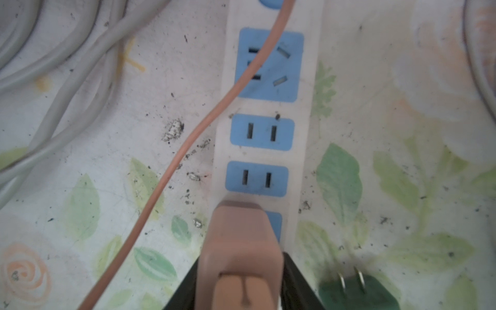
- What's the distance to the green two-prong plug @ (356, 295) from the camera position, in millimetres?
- 110 millimeters
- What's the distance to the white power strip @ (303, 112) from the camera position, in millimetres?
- 93 millimeters
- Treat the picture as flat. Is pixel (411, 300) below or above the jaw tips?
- below
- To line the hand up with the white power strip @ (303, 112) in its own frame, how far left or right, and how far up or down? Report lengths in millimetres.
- 34 millimeters to the right, 69 millimeters up
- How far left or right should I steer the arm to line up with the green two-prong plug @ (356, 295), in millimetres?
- 74 millimeters to the right
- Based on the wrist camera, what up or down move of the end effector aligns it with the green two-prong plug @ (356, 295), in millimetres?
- 32 millimeters down
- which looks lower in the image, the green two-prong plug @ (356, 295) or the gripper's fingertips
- the green two-prong plug @ (356, 295)
